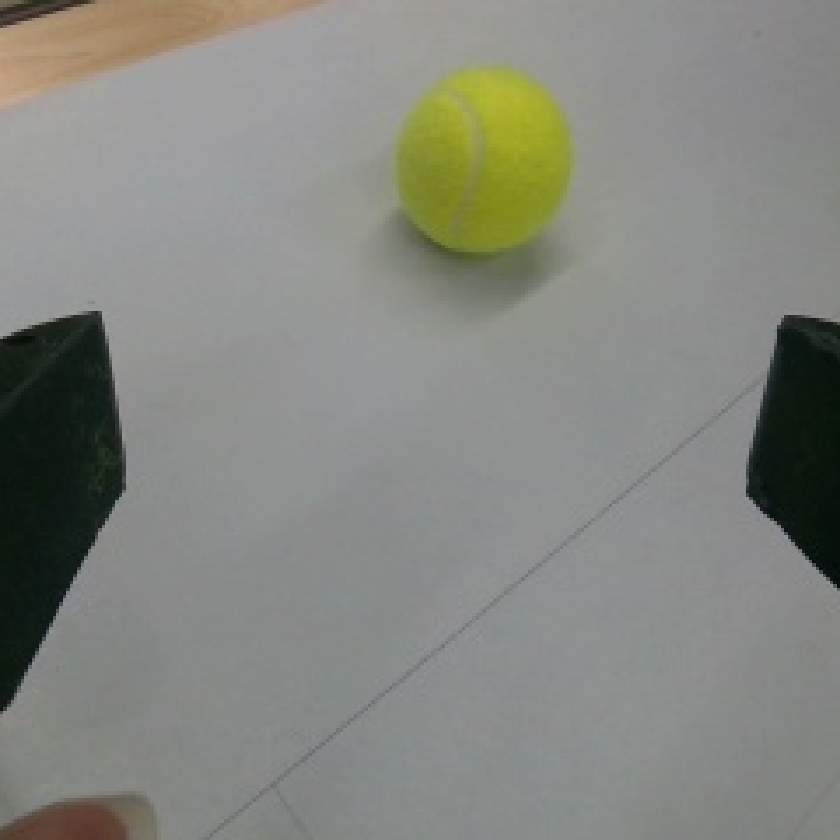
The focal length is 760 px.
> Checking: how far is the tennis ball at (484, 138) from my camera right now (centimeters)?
It's 25.5cm away.
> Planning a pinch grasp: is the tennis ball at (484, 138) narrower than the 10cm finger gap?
yes
